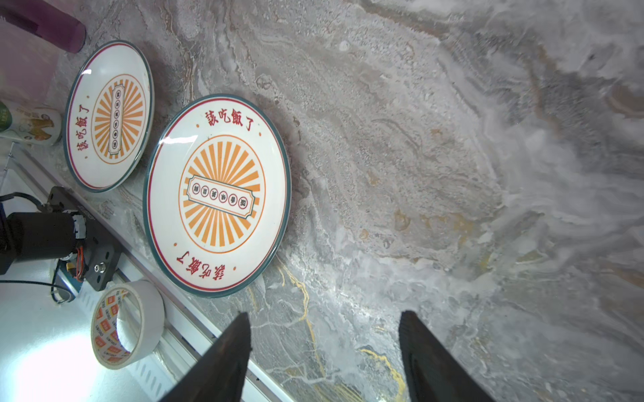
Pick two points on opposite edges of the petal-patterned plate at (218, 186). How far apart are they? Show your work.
True span ≈ 19.6 cm
Edge pixels: (198, 294), (237, 96)
Span in pixels = √((237 − 198)² + (294 − 96)²) = 202 px
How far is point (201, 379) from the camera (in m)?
0.062
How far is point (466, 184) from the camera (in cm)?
17.8
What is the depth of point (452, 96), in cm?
18.6
